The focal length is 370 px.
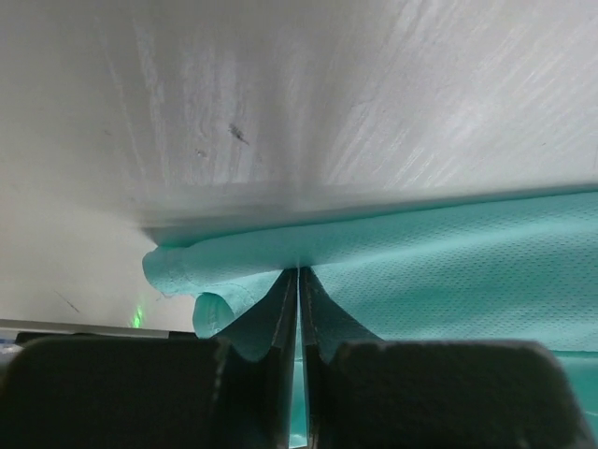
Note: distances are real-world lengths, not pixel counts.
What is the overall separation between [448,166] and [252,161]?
5.1cm

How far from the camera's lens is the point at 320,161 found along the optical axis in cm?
9.5

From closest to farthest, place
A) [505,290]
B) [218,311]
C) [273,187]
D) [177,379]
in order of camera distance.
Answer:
[177,379] → [273,187] → [505,290] → [218,311]

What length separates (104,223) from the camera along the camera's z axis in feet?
0.430

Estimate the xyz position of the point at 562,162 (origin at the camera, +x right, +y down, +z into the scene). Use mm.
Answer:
(68, -20, 91)

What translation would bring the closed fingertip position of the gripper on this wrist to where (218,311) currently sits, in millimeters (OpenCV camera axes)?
(-35, 17, 21)

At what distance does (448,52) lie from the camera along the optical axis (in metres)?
0.064

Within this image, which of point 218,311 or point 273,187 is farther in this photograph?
point 218,311

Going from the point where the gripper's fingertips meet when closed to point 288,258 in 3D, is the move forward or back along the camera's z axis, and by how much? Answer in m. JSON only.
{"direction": "back", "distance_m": 0.019}

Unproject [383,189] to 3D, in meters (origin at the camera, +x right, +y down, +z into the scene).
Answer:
(0.025, -0.015, 0.106)

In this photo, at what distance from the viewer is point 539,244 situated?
0.117 metres

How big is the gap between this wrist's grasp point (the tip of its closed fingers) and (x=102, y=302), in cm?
15.3

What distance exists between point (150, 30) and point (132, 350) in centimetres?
5.6

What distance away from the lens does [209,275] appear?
0.138 metres

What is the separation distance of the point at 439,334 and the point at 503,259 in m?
0.039

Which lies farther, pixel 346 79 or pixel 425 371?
pixel 346 79

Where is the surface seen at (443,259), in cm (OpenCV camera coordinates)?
(5.2, 0.7, 12.9)

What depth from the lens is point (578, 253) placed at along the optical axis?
11.6 cm

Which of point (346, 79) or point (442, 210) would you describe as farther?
point (442, 210)

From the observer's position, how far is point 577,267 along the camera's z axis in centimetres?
11.7

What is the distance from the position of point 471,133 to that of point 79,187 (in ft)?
0.360

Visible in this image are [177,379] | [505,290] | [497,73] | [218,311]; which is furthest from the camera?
[218,311]

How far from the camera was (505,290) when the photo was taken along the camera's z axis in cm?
12.8

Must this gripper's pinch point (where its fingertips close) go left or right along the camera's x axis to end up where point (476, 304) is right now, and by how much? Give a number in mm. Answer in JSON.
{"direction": "right", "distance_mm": 68}

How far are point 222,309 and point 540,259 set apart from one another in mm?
130

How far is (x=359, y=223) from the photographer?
122 mm
